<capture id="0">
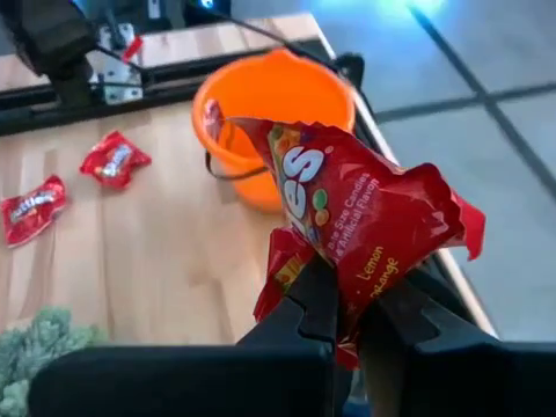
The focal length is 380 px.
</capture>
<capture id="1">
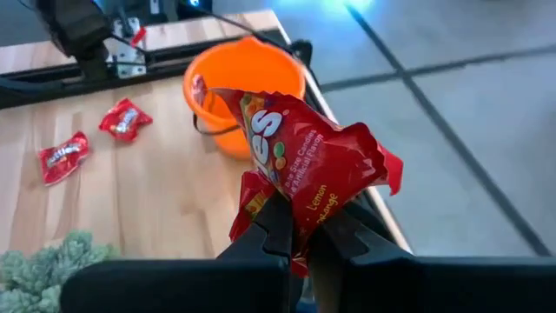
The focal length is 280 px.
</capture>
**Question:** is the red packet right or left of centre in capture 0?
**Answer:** left

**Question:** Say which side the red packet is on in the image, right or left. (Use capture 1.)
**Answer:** left

